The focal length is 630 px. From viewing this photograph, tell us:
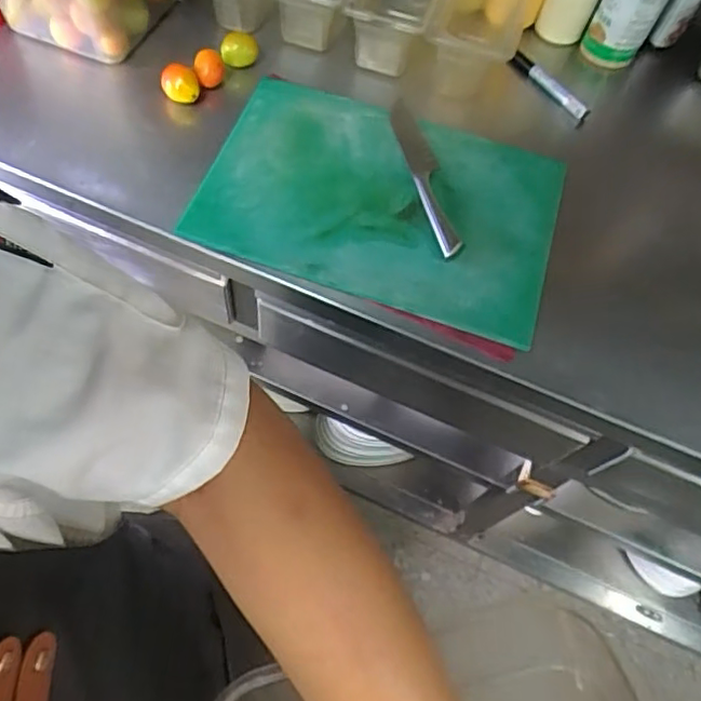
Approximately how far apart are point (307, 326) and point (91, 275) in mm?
503

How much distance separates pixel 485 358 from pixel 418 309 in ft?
0.27

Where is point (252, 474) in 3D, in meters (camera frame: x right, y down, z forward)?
(-0.044, 0.053, 0.280)

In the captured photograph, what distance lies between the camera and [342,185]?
2.282 feet

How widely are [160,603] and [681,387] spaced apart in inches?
20.36

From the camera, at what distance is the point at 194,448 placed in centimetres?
26.6

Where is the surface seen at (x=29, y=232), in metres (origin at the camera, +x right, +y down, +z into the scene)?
(-0.121, -0.044, 0.223)

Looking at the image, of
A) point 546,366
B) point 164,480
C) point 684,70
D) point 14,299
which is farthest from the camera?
point 684,70

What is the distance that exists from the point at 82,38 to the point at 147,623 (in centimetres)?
69.2

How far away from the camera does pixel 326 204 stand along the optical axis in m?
0.68

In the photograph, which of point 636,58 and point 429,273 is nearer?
point 429,273

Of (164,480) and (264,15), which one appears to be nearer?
(164,480)

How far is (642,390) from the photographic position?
62.3 cm

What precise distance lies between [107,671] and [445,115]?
2.407ft

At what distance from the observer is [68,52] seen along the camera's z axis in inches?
30.82

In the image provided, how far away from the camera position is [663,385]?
63.5 centimetres

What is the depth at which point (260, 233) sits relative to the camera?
66.1cm

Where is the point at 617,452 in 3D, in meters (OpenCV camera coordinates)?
(0.291, 0.107, 0.732)

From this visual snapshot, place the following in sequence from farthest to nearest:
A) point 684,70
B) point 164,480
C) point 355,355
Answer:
point 684,70 → point 355,355 → point 164,480

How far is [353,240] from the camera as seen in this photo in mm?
668

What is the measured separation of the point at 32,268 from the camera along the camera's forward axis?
8.66 inches

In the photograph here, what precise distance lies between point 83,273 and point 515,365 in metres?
0.48

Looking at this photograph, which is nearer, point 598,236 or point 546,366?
point 546,366
